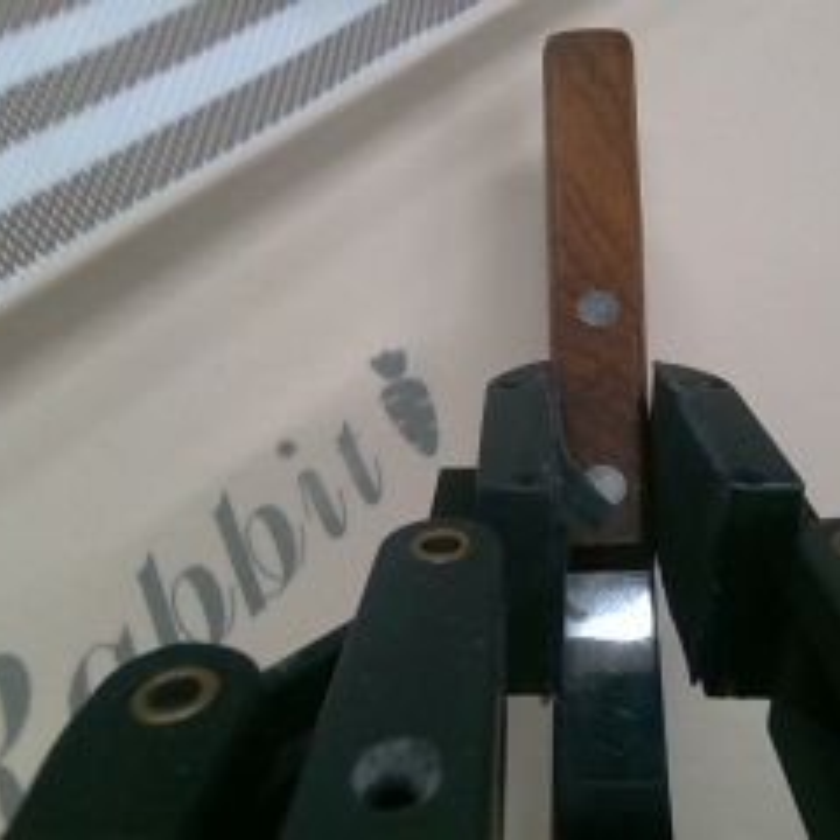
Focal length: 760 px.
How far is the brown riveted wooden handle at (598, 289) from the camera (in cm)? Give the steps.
Real size ≈ 1.3 cm
Edges: (549, 291), (643, 289)
Size in the image = √((643 - 549)² + (291 - 289)²) = 94 px
Depth = focal length × real size / size in the image = 760 × 1.3 / 94 = 10.5 cm
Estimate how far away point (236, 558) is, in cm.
11.4
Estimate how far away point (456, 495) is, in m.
0.091
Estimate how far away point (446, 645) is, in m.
0.060
